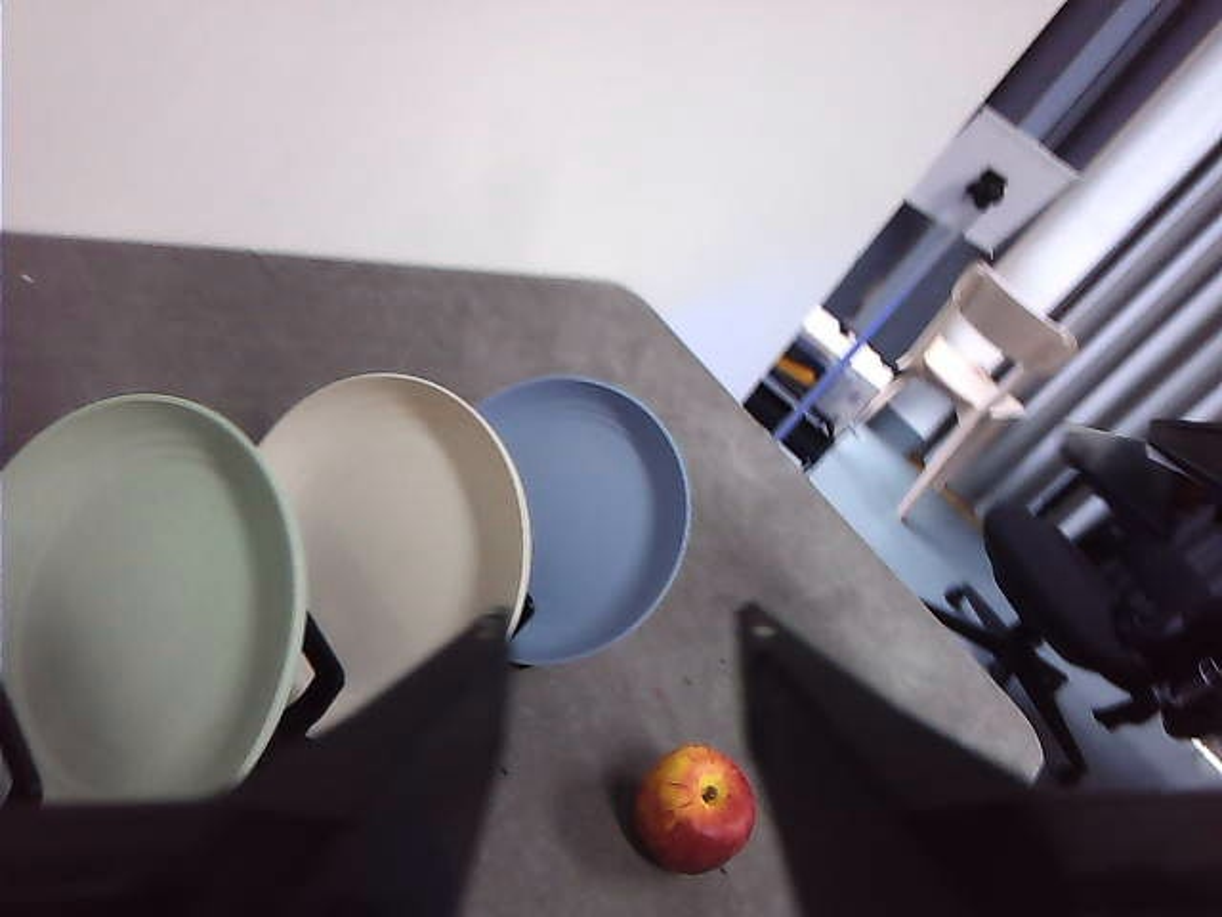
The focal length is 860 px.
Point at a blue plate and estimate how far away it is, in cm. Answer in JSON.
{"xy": [600, 467], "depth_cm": 59.1}
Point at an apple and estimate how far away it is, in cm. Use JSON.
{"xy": [694, 801], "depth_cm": 52.0}
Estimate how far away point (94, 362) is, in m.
0.607
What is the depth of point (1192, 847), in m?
0.053
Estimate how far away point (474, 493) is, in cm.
45.5
